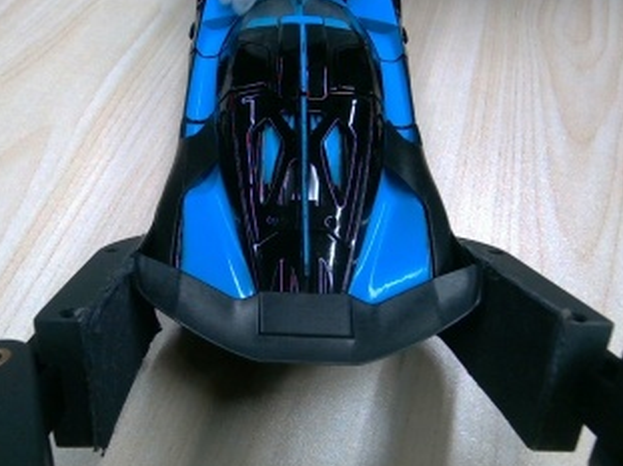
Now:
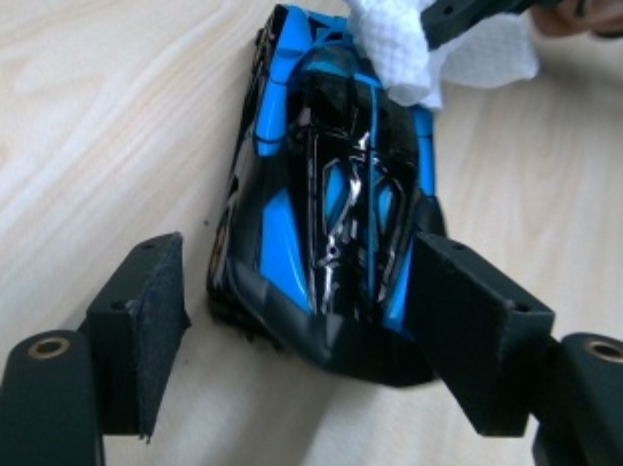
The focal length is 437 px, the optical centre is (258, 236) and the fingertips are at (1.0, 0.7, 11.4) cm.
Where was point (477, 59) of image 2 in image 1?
out of view
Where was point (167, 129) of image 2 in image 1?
[120, 158]
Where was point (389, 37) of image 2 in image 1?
out of view
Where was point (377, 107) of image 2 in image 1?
[307, 44]
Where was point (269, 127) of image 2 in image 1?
[199, 106]
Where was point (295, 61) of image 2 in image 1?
[229, 27]
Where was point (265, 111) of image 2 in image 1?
[194, 90]
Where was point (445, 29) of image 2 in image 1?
out of view
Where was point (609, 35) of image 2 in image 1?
out of view
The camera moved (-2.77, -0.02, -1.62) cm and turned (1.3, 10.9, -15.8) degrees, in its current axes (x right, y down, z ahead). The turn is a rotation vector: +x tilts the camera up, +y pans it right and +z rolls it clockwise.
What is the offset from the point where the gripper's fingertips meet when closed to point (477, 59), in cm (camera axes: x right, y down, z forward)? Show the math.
In image 1: out of view, so can't triangulate
Depth by eye ≈ 14.6 cm
Right of the camera = (x - centre x) · depth / focal length = (477 - 258) · 14.6 / 437 = 7.3 cm
Down from the camera = (y - centre y) · depth / focal length = (59 - 236) · 14.6 / 437 = -5.9 cm
From the fingertips = (right, down, depth) - fingertips = (7.3, -5.9, 14.6) - (1.0, 0.7, 11.4) = (6.3, -6.6, 3.2) cm
Between the fingers? no
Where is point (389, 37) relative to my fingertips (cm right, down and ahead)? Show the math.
In image 1: out of view, so can't triangulate
Depth by eye ≈ 12.6 cm
Right of the camera = (x - centre x) · depth / focal length = (389 - 258) · 12.6 / 437 = 3.8 cm
Down from the camera = (y - centre y) · depth / focal length = (37 - 236) · 12.6 / 437 = -5.7 cm
From the fingertips = (right, down, depth) - fingertips = (3.8, -5.7, 12.6) - (1.0, 0.7, 11.4) = (2.8, -6.4, 1.2) cm
Between the fingers? no
